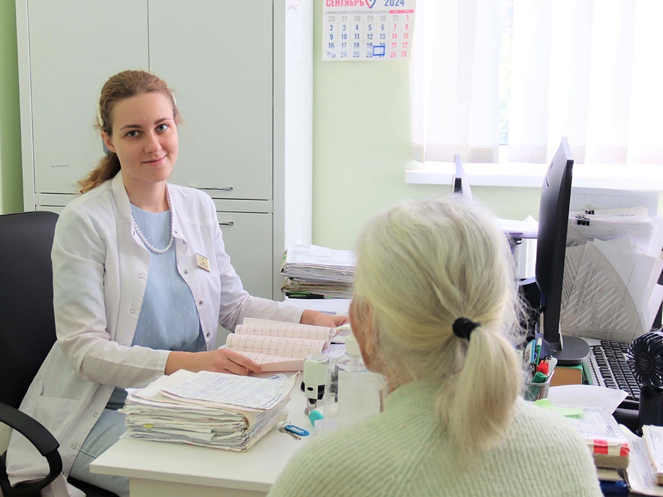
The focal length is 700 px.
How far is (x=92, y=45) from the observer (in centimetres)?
257

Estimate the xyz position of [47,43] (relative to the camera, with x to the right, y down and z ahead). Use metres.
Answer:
(-1.06, -0.77, 2.60)

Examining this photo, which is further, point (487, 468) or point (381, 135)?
point (381, 135)

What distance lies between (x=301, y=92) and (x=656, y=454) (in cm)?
197

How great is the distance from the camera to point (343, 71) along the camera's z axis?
297cm

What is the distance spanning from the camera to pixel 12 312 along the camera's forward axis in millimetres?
1745

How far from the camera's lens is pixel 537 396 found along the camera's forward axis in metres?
1.40

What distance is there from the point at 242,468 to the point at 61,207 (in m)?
1.84

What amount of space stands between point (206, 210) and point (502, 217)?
4.77ft

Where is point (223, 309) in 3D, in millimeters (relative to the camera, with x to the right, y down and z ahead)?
(-326, 182, 2095)

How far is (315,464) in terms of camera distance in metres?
0.76

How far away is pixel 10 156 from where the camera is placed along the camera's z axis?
2.78 m

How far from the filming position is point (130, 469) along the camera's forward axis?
1.16 metres

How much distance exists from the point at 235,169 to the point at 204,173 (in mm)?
121

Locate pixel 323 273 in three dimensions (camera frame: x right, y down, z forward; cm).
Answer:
(-3, 8, 236)

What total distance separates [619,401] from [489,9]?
1.89 metres

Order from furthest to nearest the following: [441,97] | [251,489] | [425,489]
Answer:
1. [441,97]
2. [251,489]
3. [425,489]

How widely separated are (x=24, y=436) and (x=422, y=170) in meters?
1.97

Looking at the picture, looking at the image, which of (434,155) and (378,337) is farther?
(434,155)

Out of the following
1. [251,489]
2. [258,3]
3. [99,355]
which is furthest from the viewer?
[258,3]

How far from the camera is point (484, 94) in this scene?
2850mm

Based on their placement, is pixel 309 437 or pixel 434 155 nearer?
pixel 309 437

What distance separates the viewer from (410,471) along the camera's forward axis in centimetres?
74
